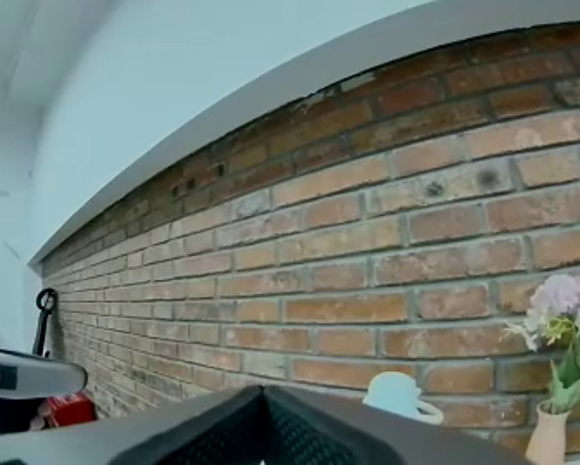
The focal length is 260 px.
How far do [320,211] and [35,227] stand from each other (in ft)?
7.328

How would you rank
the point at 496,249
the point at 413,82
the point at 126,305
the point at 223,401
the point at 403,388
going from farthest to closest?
the point at 126,305
the point at 413,82
the point at 496,249
the point at 403,388
the point at 223,401

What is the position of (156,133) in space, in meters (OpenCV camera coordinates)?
(-0.315, -0.240, 0.559)

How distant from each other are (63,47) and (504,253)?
2990 mm

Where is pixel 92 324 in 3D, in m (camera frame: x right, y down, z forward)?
(-0.939, 0.427, 0.997)

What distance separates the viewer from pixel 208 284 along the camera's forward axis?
1.998ft

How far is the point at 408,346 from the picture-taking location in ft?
1.220

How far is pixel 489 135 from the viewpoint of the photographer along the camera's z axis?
1.146 feet

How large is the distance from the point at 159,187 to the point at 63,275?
50.38 inches

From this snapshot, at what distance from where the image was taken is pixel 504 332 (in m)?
0.305

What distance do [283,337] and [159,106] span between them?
2.004 feet

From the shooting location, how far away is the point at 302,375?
0.452 metres

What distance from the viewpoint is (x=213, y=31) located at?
49.4 centimetres

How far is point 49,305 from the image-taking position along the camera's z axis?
1.374m

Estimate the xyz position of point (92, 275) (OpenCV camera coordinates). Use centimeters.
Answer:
(-93.8, 19.5, 103.1)

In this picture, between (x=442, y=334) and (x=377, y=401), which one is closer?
(x=377, y=401)

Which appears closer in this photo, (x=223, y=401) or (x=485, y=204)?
(x=223, y=401)

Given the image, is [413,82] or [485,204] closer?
[485,204]

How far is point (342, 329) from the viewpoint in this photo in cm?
43.0

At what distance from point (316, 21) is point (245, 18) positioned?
17.9 cm

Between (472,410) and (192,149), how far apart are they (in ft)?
2.545

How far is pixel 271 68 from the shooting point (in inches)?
15.72

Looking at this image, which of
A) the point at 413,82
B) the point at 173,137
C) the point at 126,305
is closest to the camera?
the point at 413,82
